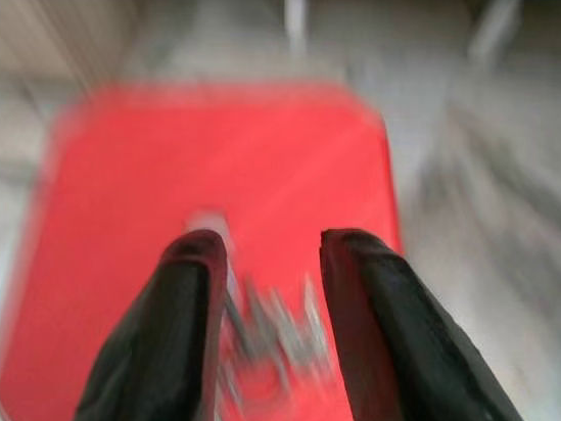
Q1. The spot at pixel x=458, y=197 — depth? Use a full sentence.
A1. In this image, the depth of the spot at pixel x=458, y=197 is roughly 80.2 cm.

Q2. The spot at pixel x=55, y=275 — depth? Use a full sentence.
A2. In this image, the depth of the spot at pixel x=55, y=275 is roughly 27.2 cm.

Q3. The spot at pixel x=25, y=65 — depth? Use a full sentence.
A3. In this image, the depth of the spot at pixel x=25, y=65 is roughly 77.8 cm.

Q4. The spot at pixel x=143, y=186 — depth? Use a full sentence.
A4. In this image, the depth of the spot at pixel x=143, y=186 is roughly 29.9 cm.

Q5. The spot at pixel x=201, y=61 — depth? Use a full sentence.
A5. In this image, the depth of the spot at pixel x=201, y=61 is roughly 92.0 cm.

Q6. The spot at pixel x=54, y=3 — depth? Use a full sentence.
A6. In this image, the depth of the spot at pixel x=54, y=3 is roughly 67.0 cm.

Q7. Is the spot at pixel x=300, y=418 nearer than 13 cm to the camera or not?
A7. no

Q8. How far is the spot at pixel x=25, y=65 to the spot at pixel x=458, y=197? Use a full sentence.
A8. The spot at pixel x=25, y=65 and the spot at pixel x=458, y=197 are 87.0 cm apart.

